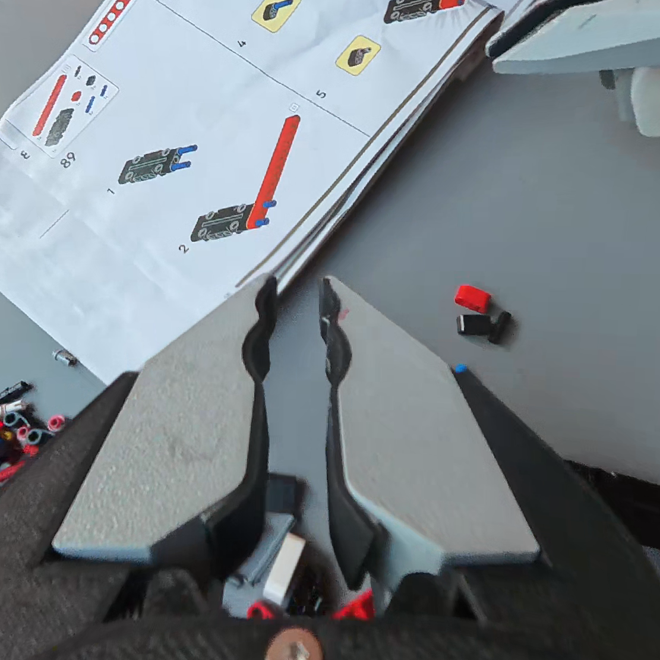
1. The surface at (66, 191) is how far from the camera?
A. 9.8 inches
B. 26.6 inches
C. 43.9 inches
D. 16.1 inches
A. 9.8 inches
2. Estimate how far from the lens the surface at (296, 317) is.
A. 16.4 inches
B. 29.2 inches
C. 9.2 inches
C. 9.2 inches
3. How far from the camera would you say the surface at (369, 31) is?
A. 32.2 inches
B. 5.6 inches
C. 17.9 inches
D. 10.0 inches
D. 10.0 inches
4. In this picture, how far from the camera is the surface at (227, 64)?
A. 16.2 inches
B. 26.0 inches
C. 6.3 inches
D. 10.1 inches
D. 10.1 inches
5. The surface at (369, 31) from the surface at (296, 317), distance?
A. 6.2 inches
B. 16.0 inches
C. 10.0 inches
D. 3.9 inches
A. 6.2 inches
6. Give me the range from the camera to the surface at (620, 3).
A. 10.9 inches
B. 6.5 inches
B. 6.5 inches
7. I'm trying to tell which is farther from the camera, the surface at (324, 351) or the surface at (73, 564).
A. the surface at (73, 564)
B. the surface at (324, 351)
B. the surface at (324, 351)
